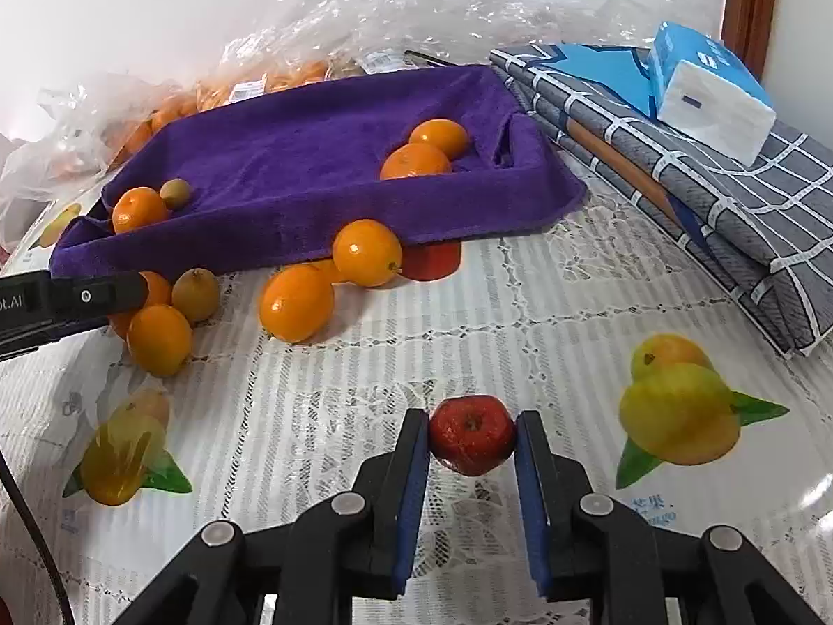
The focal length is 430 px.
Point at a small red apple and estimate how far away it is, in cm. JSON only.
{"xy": [469, 430], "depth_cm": 10.9}
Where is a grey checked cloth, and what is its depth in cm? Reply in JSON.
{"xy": [798, 231], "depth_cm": 20.3}
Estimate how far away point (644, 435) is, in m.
0.15
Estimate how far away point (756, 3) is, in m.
0.38
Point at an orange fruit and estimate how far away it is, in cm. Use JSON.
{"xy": [364, 250], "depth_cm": 19.1}
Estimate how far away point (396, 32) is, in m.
0.39
